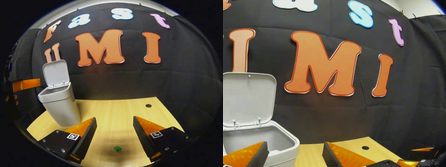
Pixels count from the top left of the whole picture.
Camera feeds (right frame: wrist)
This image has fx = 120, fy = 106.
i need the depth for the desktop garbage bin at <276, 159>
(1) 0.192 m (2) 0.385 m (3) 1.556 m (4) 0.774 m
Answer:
1
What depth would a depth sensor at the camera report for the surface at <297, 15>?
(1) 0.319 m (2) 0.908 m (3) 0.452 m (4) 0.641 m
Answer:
3
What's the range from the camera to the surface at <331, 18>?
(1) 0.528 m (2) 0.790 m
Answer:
1
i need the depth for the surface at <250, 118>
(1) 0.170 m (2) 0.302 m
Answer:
2
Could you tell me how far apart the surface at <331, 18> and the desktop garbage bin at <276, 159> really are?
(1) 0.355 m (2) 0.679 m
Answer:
2
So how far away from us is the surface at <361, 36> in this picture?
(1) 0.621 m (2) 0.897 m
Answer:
1
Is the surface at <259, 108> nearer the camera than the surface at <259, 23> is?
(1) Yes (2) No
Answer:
1
